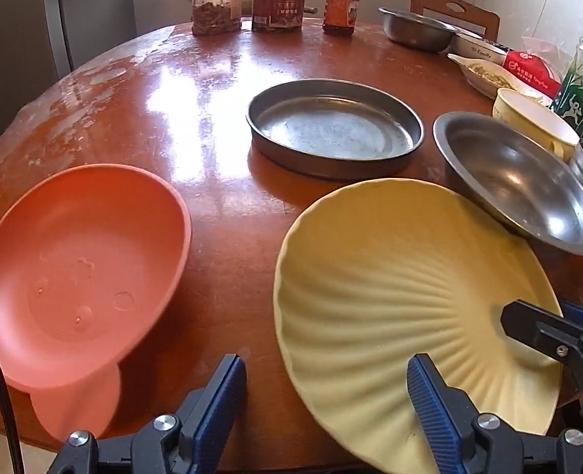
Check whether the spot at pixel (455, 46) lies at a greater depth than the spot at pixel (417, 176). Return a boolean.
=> true
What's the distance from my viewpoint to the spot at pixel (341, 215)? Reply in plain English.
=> I'd say 0.154 m.
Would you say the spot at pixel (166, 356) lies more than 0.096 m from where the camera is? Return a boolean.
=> true
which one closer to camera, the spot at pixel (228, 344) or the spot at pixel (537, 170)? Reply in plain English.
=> Looks like the spot at pixel (228, 344).
